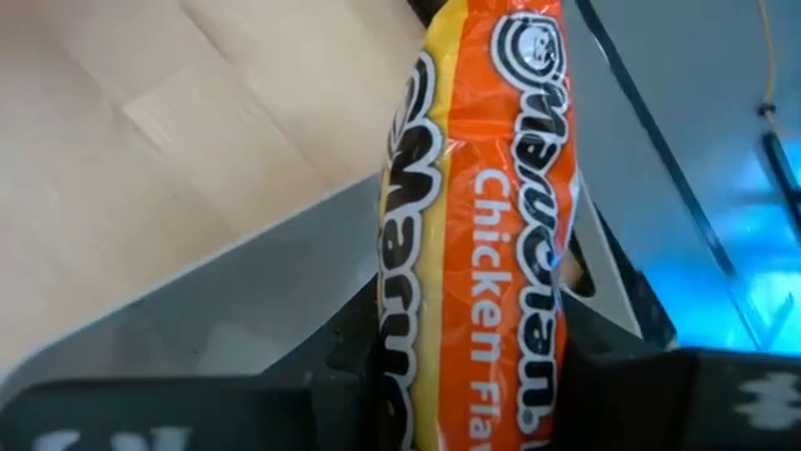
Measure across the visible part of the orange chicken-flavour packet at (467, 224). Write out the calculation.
Physical size ≈ 3.4 cm
Edges: (379, 223), (572, 227)
Apparent size = √((572 − 379)² + (227 − 223)²) = 193 px
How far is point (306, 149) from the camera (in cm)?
19.8
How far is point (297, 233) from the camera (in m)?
0.196
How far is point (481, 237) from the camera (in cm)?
6.6
